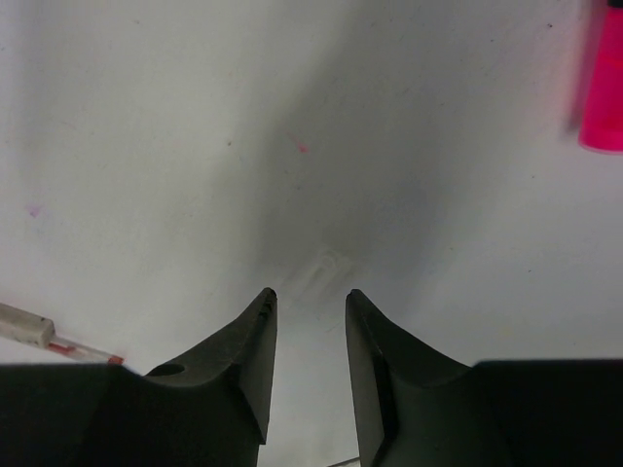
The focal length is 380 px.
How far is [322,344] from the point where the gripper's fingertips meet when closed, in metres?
0.06

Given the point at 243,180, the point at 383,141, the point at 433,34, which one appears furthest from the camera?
the point at 243,180

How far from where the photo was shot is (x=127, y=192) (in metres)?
0.15

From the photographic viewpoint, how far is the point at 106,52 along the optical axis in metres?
0.11

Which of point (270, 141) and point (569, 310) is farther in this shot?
point (569, 310)

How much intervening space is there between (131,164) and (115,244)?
0.05 metres

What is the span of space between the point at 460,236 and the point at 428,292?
0.109 feet

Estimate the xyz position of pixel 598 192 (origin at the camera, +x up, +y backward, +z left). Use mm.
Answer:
(13, -116, -86)

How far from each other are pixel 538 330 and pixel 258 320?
0.13m

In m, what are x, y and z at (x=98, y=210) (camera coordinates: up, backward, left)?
(0.011, -0.162, 0.093)

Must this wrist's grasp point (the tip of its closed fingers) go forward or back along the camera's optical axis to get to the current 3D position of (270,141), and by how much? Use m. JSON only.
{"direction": "back", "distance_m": 0.024}

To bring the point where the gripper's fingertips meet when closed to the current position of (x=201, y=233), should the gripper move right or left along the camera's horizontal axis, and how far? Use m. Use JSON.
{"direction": "left", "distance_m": 0.046}

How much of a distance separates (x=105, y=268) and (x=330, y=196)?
0.415 ft

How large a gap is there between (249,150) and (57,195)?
0.305 feet

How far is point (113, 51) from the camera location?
0.11 metres

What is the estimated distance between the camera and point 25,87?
12.7 centimetres

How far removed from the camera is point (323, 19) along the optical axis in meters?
0.10

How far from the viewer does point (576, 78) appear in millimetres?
96

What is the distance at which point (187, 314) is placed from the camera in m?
0.21

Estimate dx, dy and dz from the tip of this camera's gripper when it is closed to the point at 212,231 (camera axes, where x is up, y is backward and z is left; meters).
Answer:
(0.025, -0.009, 0.041)

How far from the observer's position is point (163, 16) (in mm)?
104

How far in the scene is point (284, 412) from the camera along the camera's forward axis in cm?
27.2

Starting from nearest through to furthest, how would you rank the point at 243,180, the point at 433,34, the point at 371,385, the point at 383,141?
the point at 371,385
the point at 433,34
the point at 383,141
the point at 243,180

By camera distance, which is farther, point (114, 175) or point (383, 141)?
point (114, 175)

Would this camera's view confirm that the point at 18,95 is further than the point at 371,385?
Yes

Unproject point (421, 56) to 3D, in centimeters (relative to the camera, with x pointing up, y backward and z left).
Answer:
(4.7, -9.9, -2.7)

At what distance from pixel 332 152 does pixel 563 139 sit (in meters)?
0.07
